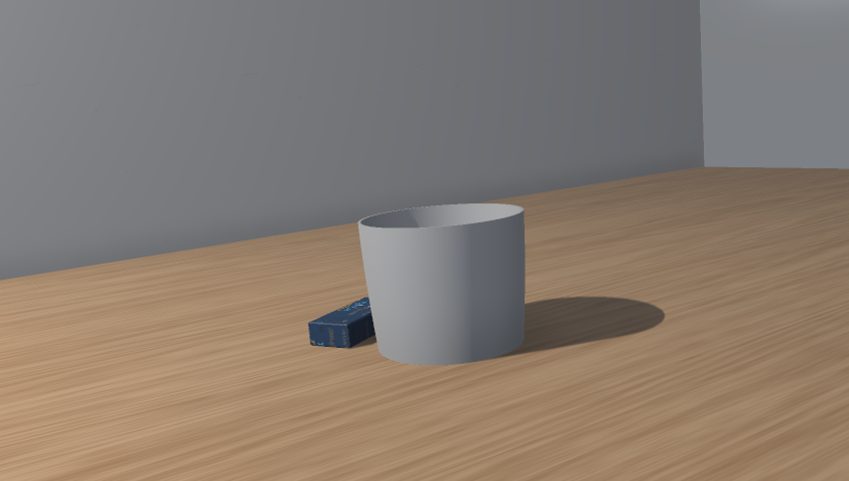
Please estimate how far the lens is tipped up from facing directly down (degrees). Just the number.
81
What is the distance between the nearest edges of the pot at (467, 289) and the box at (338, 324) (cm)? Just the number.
1.1
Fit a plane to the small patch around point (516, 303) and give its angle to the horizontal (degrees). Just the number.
86
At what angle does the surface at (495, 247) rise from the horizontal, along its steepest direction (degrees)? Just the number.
87
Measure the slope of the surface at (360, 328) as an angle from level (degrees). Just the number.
90
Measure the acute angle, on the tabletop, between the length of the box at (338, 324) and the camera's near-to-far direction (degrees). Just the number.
29
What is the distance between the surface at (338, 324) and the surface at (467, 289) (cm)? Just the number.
10.2
